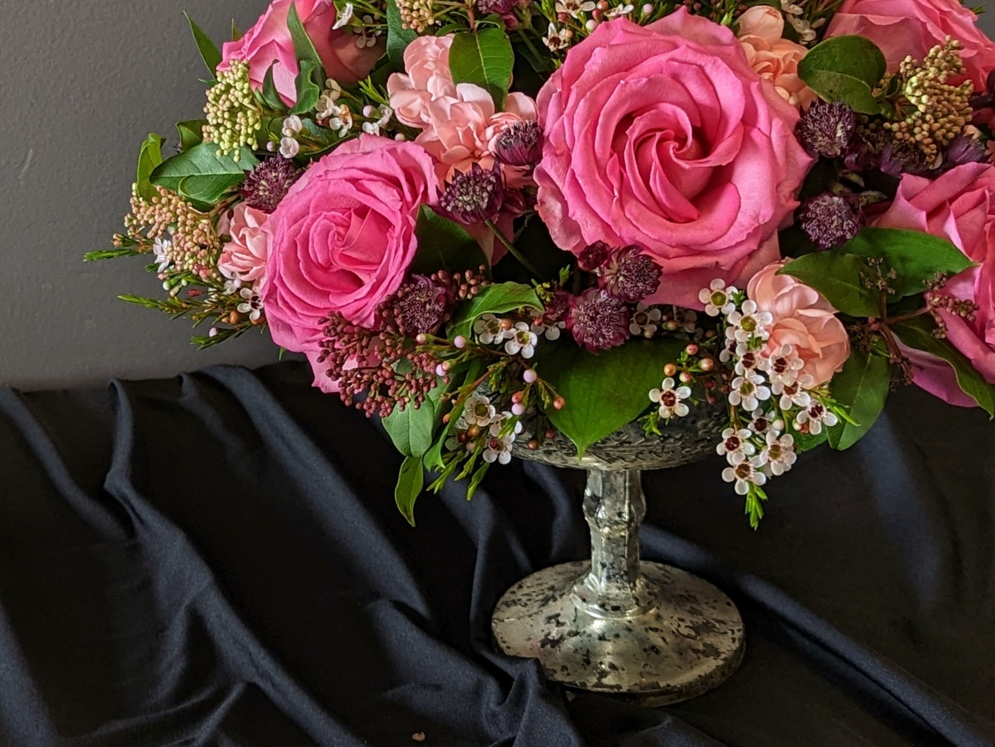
**Question:** Would you say the silver footed vase at column 620, row 587 or the glossy green leaf at column 908, row 256 is farther from the camera?
Options: the silver footed vase | the glossy green leaf
**Answer:** the silver footed vase

**Question:** 300 mm: is the silver footed vase at column 620, row 587 wider than that?
Options: Yes | No
**Answer:** No

**Question:** 200 mm of clearance, enough for the large pink rose bloom at column 670, row 151?
Options: No | Yes
**Answer:** Yes

